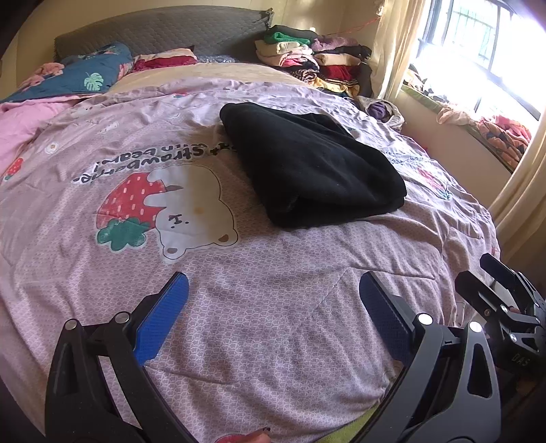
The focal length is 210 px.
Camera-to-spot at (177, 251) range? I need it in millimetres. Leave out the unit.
164
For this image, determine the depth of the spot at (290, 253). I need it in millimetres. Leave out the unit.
182
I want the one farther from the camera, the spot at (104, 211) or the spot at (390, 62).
spot at (390, 62)
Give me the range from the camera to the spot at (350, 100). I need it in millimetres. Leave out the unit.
1491
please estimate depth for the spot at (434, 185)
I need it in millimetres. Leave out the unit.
376
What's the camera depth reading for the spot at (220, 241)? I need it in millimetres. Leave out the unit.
181
